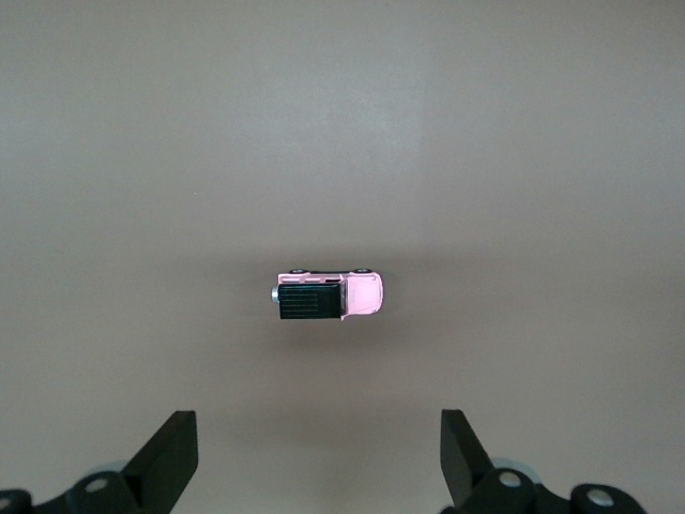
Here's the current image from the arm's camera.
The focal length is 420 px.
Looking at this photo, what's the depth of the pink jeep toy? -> It's about 0.471 m away.
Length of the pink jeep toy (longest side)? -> It measures roughly 0.130 m.
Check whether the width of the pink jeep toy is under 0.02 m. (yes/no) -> No.
